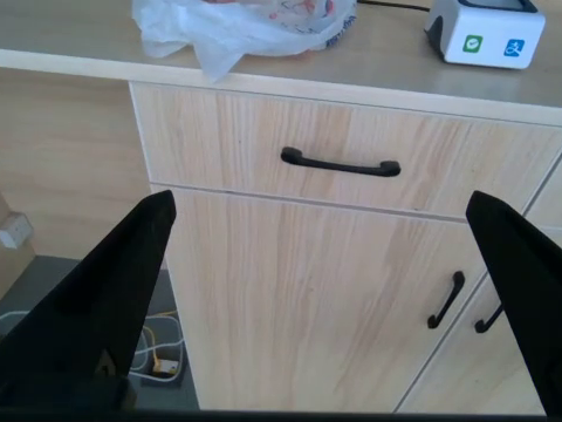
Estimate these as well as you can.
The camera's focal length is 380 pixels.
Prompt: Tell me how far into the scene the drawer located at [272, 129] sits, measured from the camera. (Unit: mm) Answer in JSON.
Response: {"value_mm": 392}

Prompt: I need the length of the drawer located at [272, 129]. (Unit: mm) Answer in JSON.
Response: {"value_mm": 427}

